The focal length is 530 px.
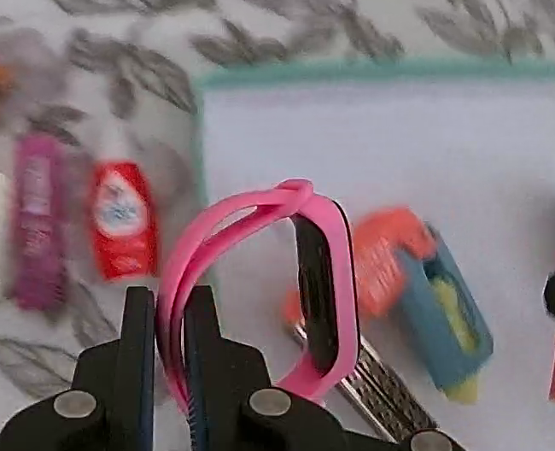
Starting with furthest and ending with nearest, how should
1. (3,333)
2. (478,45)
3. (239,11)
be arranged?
(478,45)
(239,11)
(3,333)

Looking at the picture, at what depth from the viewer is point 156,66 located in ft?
0.81

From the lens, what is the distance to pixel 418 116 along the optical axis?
0.27 meters

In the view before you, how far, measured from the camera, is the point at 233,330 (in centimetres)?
22.1

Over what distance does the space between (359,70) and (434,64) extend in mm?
41

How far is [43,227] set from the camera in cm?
20.9

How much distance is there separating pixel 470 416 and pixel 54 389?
19.1 cm

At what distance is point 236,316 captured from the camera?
223 mm

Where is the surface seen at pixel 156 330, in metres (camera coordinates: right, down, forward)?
(-0.027, 0.025, 0.118)

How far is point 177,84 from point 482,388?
21.2 cm

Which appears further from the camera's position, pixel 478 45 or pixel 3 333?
pixel 478 45

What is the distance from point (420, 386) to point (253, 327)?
8.3cm

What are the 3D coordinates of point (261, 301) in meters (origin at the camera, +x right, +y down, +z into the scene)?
(-0.006, 0.033, 0.226)

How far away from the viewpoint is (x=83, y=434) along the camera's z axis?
0.239ft

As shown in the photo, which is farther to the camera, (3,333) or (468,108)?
(468,108)

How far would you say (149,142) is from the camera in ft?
0.78

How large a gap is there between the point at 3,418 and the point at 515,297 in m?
0.25

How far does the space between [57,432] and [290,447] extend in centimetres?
3.5

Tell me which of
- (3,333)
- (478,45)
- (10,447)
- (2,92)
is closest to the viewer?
(10,447)

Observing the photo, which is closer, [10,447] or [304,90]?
[10,447]

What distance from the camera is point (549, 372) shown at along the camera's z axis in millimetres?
244

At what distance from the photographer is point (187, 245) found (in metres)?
0.12

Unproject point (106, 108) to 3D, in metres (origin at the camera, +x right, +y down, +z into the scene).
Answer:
(-0.082, -0.056, 0.239)
